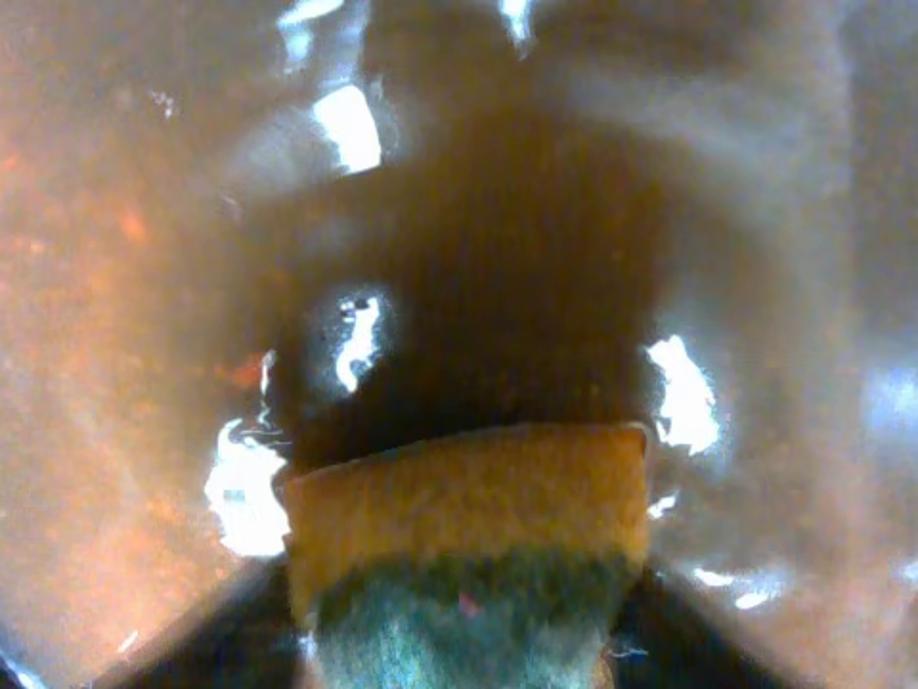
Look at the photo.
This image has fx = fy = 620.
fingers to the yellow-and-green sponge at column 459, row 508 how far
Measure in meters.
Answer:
0.019 m
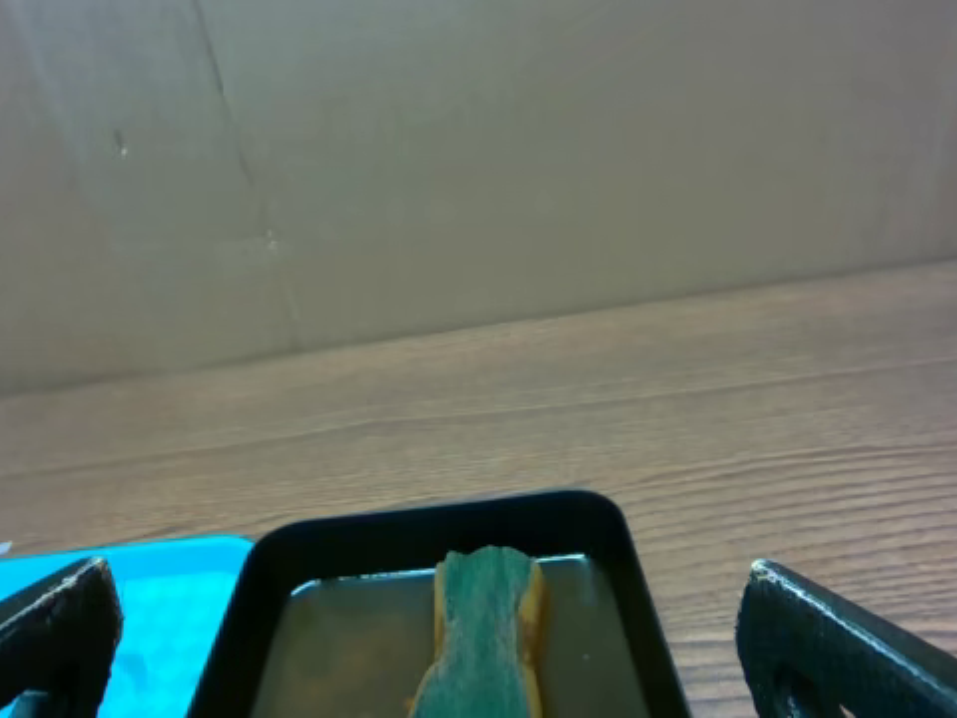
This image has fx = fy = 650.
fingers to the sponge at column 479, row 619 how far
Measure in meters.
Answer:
0.200 m
